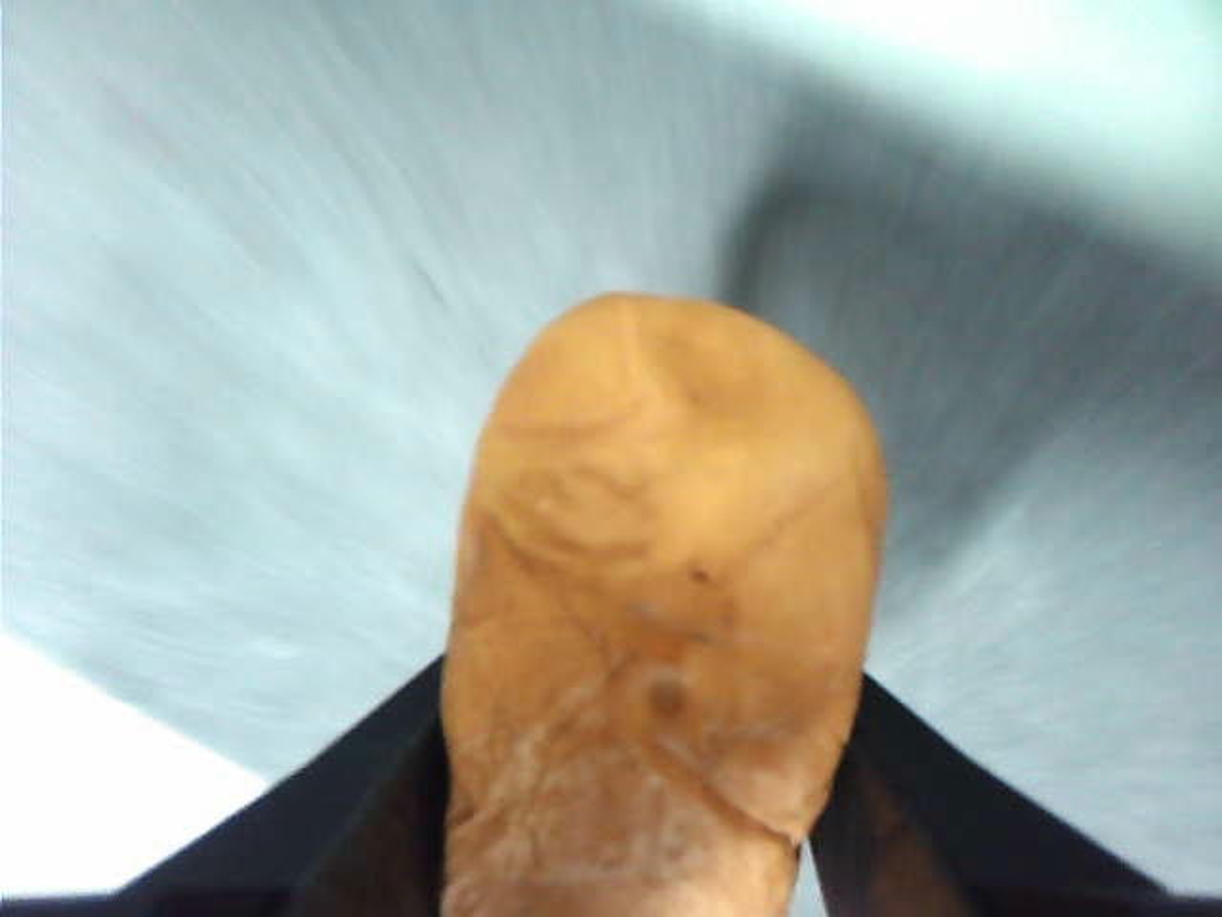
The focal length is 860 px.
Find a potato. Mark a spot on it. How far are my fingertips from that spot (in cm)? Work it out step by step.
Where the fingertips would meet: pixel (633, 662), depth ≈ 12.3 cm
Potato: pixel (659, 612), depth ≈ 8.7 cm
Ahead = object depth − fingertip depth = 8.7 − 12.3 = -3.6 cm
Right of the fingertips ≈ 0.2 cm
Down from the fingertips ≈ -1.4 cm
Total distance = √(ahead² + right² + down²) = √((-3.6)² + 0.2² + (-1.4)²) = 3.9 cm
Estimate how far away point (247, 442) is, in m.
0.206
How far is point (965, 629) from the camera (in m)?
0.177
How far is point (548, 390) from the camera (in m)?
0.096
